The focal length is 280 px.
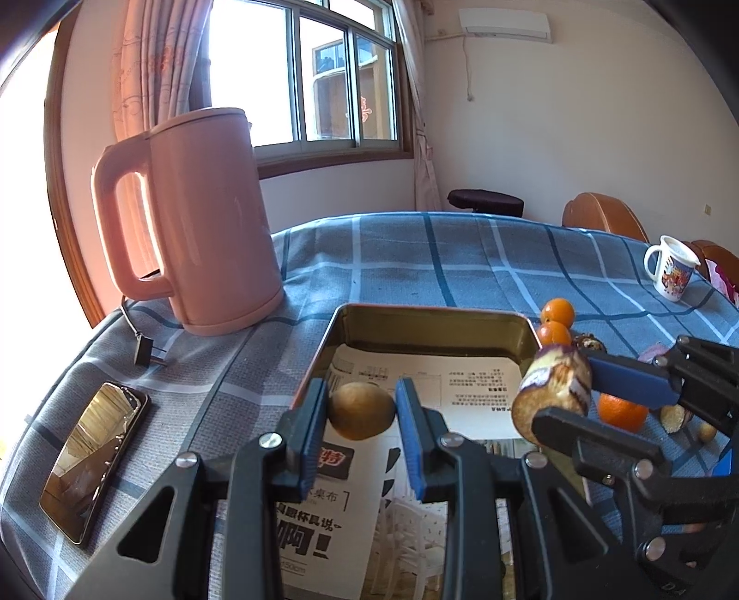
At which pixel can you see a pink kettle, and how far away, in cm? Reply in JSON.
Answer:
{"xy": [208, 222], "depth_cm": 22.9}

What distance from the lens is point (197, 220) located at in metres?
0.223

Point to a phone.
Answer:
(93,457)

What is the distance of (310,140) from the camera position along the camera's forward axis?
124.5 centimetres

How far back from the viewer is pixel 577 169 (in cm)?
158.4

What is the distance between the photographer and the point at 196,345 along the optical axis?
0.256m

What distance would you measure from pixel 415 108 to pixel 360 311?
2.355 m

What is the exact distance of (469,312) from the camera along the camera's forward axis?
0.202 meters

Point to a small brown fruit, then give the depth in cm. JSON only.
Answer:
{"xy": [363, 411], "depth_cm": 10.6}

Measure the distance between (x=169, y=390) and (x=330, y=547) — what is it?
0.618ft

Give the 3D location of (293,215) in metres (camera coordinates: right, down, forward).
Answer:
(-0.319, -0.472, 1.247)

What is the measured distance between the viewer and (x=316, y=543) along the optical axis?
0.108m

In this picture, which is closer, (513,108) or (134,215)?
(134,215)

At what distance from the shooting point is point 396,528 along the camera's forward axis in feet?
0.381

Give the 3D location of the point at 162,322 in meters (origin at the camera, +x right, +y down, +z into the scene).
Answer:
(-0.243, 0.008, 0.283)

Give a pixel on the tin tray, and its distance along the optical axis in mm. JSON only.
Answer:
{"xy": [433, 323], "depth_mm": 215}

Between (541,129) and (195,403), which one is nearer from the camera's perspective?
(195,403)

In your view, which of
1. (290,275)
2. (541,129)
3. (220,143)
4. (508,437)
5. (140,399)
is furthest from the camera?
(541,129)

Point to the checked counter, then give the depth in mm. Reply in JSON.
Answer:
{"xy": [438, 259], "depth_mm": 358}

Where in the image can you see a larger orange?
(620, 411)

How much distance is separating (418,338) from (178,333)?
26.2 centimetres

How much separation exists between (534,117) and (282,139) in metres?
2.009

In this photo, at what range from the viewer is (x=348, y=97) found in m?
1.406
